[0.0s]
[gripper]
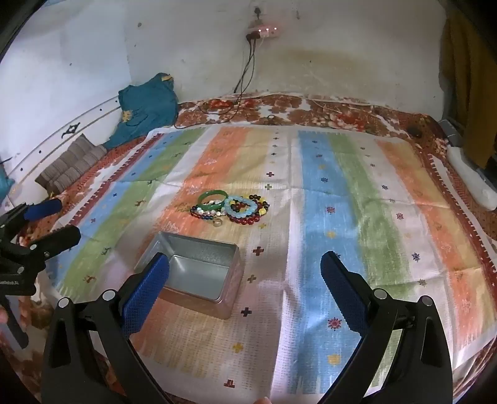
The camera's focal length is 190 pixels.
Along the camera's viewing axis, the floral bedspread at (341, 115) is 77 centimeters out.
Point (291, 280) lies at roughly 27 centimeters from the camera.
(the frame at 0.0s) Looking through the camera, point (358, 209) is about 38 centimeters away.
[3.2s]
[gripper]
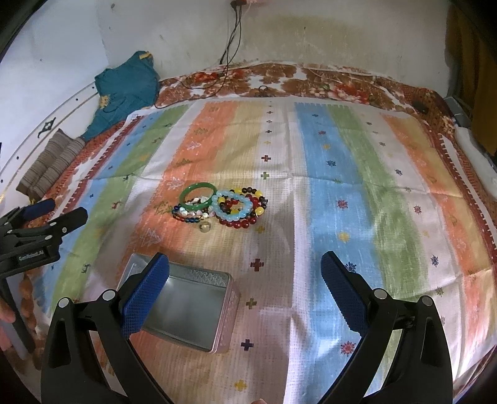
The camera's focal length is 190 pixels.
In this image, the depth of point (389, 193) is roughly 31 centimeters.
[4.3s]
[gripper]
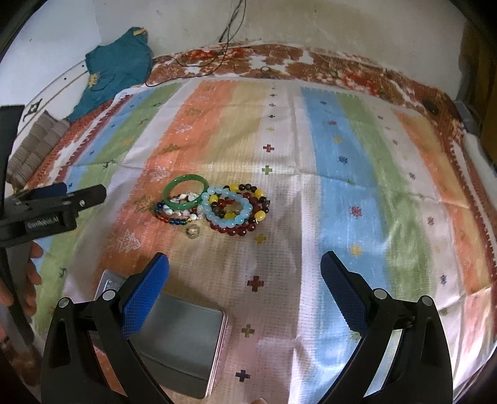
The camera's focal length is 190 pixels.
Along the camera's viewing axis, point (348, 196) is 27 centimeters out.
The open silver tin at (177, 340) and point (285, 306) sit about 12 centimeters from each other.
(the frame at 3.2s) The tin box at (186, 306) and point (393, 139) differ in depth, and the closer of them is the tin box at (186, 306).
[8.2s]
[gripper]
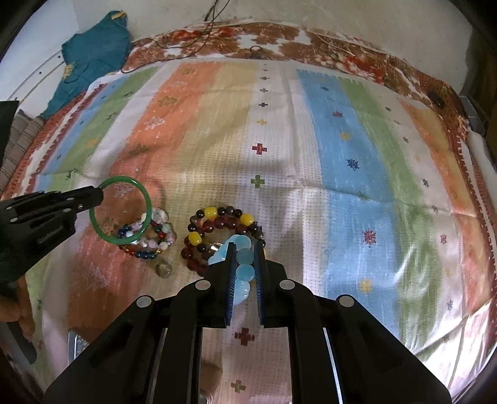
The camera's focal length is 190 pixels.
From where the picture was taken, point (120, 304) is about 16 centimeters away.
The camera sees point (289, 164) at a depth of 24 centimeters.
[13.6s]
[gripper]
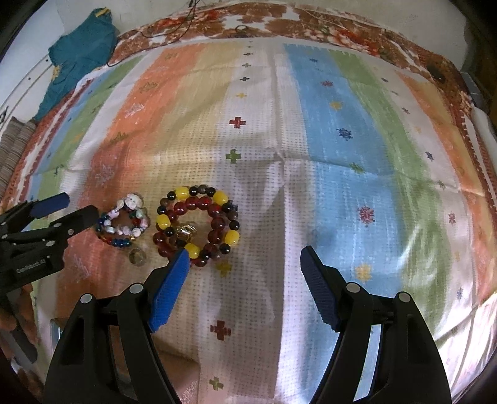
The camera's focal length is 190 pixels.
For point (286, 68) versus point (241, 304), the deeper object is point (286, 68).
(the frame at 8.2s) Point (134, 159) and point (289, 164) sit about 23 centimeters from each other.
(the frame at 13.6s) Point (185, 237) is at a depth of 17 centimeters.
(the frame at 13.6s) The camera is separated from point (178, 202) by 18 centimeters.
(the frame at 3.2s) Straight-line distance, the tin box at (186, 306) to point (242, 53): 103 centimeters.
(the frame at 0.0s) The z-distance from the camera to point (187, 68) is 93 centimeters.
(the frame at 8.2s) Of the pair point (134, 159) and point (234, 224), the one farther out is point (134, 159).
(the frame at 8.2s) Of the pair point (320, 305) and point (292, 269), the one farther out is point (292, 269).
